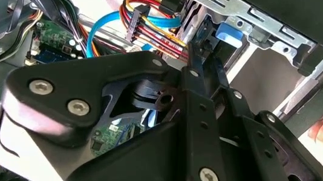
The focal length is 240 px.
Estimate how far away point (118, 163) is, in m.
0.065
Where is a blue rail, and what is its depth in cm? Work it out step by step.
Pixel: (228, 34)
Edges: (217, 29), (241, 41)
Size in the image = √((241 - 217)² + (41 - 29)²) = 27 px
Actual size ≈ 1.6 cm
Depth = focal length × actual size / size in the image = 240 × 1.6 / 27 = 14.2 cm
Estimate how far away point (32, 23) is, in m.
0.280
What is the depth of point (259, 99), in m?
0.229
